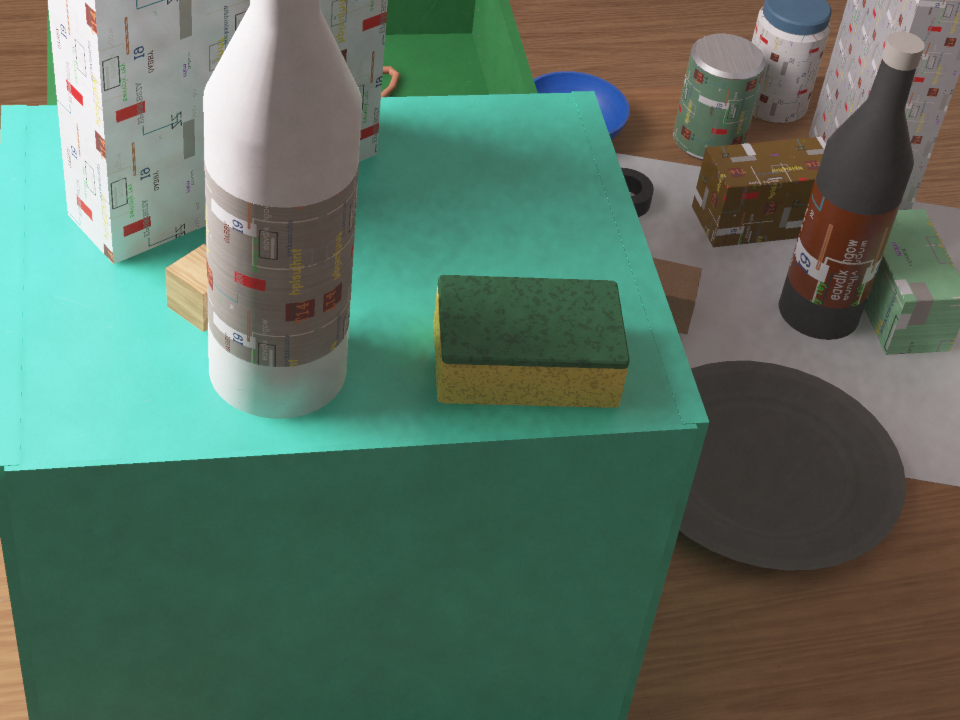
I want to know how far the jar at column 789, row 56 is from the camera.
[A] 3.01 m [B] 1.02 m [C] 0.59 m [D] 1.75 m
[D]

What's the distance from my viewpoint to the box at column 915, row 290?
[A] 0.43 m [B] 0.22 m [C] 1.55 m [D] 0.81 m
[C]

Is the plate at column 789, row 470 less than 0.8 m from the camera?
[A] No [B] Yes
[A]

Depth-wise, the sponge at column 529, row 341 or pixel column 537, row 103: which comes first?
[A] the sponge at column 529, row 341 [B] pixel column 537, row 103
[A]

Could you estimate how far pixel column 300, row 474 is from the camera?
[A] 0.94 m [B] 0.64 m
[A]

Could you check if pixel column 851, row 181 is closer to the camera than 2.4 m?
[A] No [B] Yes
[B]

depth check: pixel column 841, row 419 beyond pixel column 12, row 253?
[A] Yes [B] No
[A]

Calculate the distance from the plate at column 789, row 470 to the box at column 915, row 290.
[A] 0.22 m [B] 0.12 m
[A]

